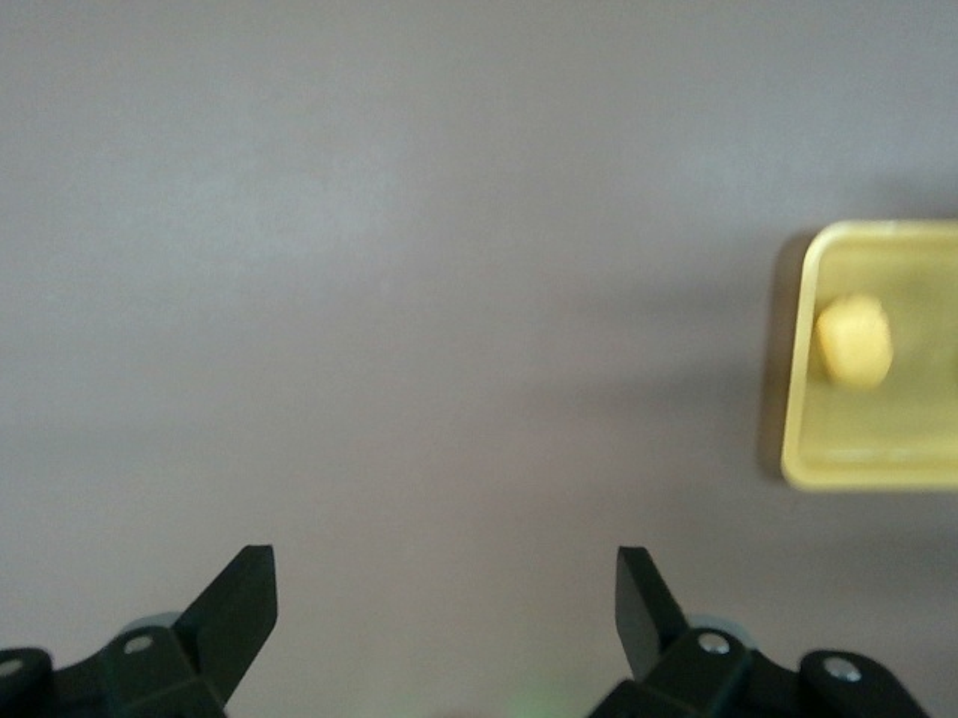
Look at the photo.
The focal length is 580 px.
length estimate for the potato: 9.1cm
